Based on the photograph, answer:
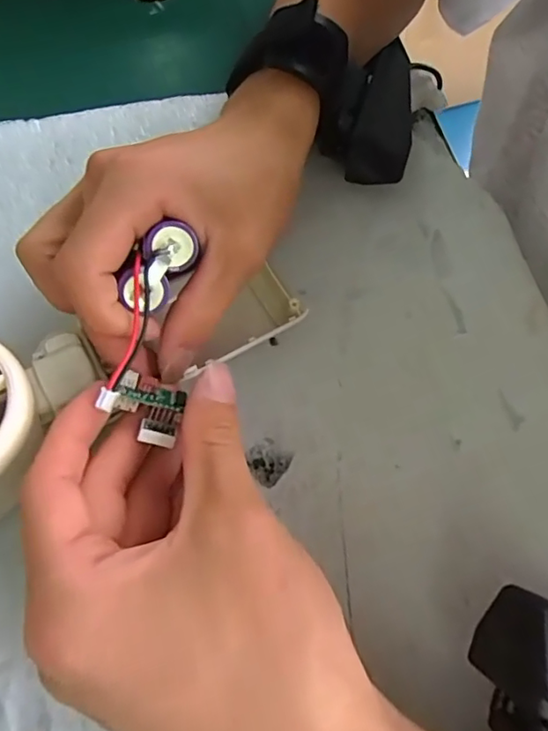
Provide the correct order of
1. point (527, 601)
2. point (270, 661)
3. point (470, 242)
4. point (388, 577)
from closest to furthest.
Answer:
point (270, 661) < point (527, 601) < point (388, 577) < point (470, 242)

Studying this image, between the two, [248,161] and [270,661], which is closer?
[270,661]

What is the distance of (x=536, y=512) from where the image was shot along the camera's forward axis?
0.757ft

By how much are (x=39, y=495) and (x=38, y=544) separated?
14 mm

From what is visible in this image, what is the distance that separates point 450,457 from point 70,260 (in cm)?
16.6

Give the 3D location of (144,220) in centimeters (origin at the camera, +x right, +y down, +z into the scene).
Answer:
(-4.4, -5.1, 18.4)

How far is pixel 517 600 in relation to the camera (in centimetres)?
18.7

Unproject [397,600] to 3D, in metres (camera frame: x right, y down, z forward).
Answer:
(0.047, 0.084, 0.224)

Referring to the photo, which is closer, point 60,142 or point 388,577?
point 388,577

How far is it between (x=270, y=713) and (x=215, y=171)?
0.158 metres

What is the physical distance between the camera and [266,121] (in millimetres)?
216

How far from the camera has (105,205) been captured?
177 millimetres

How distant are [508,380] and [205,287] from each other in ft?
0.460

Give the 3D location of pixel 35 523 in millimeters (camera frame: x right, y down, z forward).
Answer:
(-65, 41, 164)

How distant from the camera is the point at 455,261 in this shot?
0.259m

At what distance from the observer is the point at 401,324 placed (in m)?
0.251

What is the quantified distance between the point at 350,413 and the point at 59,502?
0.394 feet

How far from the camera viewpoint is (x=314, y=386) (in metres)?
0.243

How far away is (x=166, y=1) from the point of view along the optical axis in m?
0.312

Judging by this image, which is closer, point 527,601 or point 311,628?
point 311,628

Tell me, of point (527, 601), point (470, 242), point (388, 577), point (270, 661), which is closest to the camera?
point (270, 661)

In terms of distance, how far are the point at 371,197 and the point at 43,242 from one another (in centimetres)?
15.3

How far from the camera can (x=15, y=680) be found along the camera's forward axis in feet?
0.690
